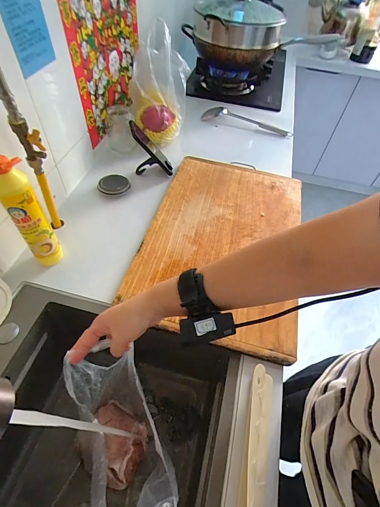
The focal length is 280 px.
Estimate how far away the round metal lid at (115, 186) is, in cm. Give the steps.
Edges: (97, 185), (130, 185)
Real size ≈ 8.8 cm
Size in pixels = 130 - 97 = 33 px
Depth = focal length · real size / size in pixels = 280 · 8.8 / 33 = 74.7 cm
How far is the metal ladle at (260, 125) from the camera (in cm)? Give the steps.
Edges: (201, 115), (292, 133)
Real size ≈ 32.8 cm
Size in pixels = √((292 - 201)² + (133 - 115)²) = 93 px
Depth = focal length · real size / size in pixels = 280 · 32.8 / 93 = 98.8 cm
